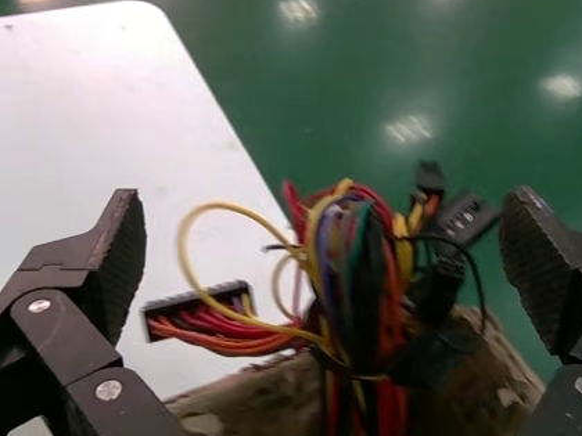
Prompt: Along the viewing direction, how far away is the spot at pixel (297, 0)?
1. 0.4 m
2. 1.3 m
3. 2.2 m
4. 0.7 m
Response: 3

Prompt: I'm trying to figure out if the spot at pixel (495, 96) or the spot at pixel (384, 193) is closer to the camera. Which?
1. the spot at pixel (495, 96)
2. the spot at pixel (384, 193)
Response: 2

Prompt: distance from camera to the spot at pixel (222, 96)?
1. 1.3 m
2. 2.6 m
3. 1.8 m
4. 0.9 m
Response: 3

Prompt: closer one? the spot at pixel (268, 150) / the spot at pixel (417, 43)
1. the spot at pixel (268, 150)
2. the spot at pixel (417, 43)
Response: 1

